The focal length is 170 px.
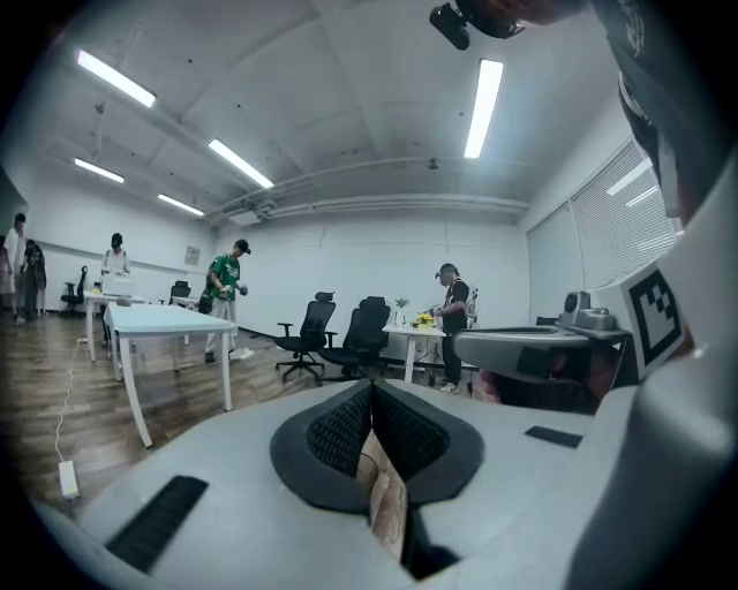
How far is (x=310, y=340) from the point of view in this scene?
2221 millimetres

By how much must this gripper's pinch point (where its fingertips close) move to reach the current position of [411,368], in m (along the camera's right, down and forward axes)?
(0.395, 0.676, 1.524)

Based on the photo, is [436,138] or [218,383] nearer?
[218,383]

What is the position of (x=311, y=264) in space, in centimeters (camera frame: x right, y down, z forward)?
(-120.4, -63.5, 342.4)

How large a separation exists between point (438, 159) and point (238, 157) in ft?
8.762

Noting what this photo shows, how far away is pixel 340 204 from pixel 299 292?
1897mm

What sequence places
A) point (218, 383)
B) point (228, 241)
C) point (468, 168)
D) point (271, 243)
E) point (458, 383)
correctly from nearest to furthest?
point (218, 383) → point (458, 383) → point (468, 168) → point (271, 243) → point (228, 241)

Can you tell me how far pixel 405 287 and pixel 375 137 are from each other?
262.2 cm

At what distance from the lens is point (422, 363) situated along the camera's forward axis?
2732 millimetres

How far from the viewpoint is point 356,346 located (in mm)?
2028

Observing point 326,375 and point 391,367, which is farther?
point 391,367

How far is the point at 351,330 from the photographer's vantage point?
213.5 centimetres

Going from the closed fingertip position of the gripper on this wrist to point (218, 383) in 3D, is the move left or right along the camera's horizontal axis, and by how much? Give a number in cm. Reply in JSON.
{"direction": "left", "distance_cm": 161.9}

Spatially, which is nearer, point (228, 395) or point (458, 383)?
point (228, 395)

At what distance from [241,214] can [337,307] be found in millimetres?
3195

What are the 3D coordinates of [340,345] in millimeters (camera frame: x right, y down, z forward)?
(-548, 915, 3083)

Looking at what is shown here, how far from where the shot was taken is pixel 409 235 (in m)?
3.012

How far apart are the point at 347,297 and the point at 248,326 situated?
268.6 centimetres

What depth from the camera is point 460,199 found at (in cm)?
228.5

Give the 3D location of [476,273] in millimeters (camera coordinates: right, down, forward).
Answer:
(1787, -366, 2651)

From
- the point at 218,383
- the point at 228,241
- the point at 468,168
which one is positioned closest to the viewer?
the point at 218,383

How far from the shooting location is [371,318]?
220.4cm

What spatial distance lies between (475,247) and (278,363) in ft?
11.699

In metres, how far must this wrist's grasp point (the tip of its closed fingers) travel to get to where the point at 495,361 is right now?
0.088

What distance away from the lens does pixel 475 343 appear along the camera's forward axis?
12.6 cm

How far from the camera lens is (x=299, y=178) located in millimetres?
2445

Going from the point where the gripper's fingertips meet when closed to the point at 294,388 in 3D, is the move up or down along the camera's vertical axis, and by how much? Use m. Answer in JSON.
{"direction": "down", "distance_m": 0.954}
